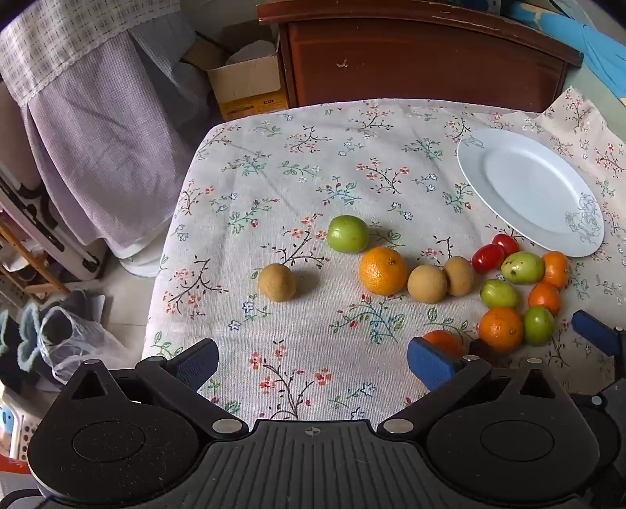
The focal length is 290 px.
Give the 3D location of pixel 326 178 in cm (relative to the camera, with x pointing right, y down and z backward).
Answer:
(1.3, -9.2, -28.3)

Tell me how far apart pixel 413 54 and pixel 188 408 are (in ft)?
1.379

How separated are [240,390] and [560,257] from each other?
0.265 m

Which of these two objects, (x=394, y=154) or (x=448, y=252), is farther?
(x=394, y=154)

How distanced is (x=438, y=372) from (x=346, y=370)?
0.084 m

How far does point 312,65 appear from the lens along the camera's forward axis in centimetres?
30.7

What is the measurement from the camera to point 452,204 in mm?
249

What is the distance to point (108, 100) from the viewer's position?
0.320 meters

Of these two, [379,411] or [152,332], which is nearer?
[379,411]

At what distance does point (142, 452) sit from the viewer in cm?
4.5

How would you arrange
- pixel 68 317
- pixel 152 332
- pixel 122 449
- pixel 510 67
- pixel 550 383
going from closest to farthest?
pixel 122 449, pixel 550 383, pixel 152 332, pixel 510 67, pixel 68 317

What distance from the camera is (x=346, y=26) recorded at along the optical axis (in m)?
0.259

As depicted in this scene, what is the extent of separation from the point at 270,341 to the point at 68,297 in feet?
2.276

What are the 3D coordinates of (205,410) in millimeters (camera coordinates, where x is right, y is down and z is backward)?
(-28, 37, -66)

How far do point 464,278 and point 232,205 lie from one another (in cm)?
21.4

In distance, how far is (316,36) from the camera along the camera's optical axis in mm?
272

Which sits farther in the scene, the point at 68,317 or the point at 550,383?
the point at 68,317

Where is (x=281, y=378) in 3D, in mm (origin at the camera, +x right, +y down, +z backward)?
(-21, 70, -179)

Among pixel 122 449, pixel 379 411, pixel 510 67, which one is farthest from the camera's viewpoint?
pixel 510 67

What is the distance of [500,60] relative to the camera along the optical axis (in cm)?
27.0

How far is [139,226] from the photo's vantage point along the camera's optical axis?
49.2cm

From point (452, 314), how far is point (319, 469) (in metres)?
0.175

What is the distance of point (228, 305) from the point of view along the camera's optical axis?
21.2cm
